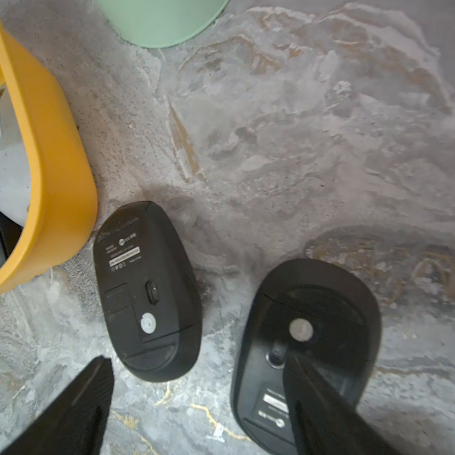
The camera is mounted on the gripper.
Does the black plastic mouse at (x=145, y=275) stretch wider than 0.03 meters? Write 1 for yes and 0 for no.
1

